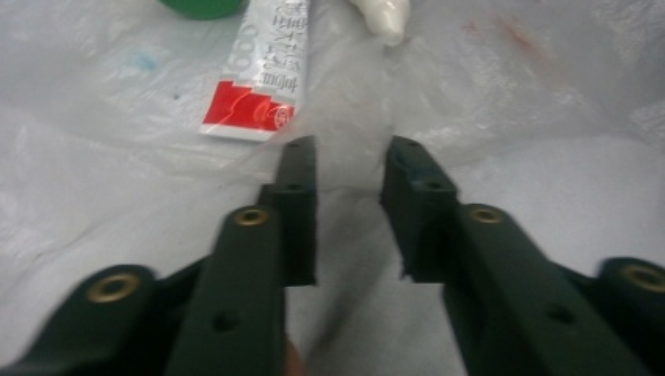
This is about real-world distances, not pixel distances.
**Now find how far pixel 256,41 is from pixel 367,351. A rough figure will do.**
approx 4 inches

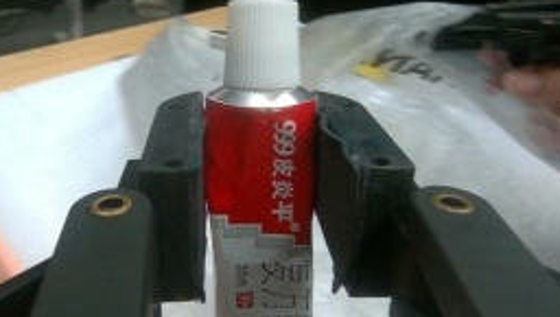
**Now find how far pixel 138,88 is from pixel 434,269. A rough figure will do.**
approx 11 inches

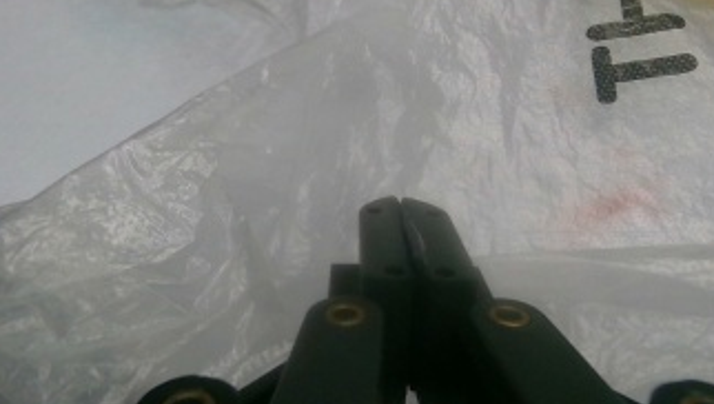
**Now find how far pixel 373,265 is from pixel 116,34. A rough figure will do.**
approx 6 inches

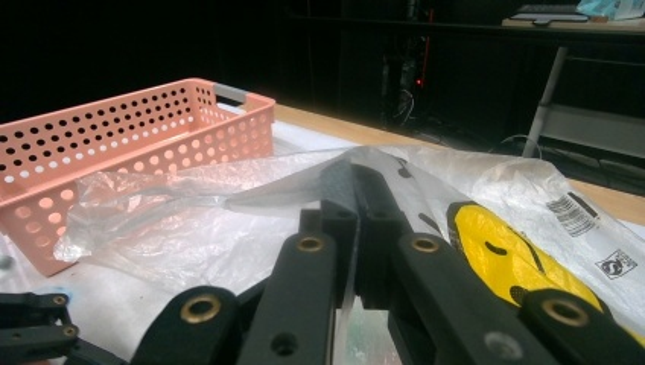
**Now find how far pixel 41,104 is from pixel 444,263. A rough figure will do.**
approx 48 inches

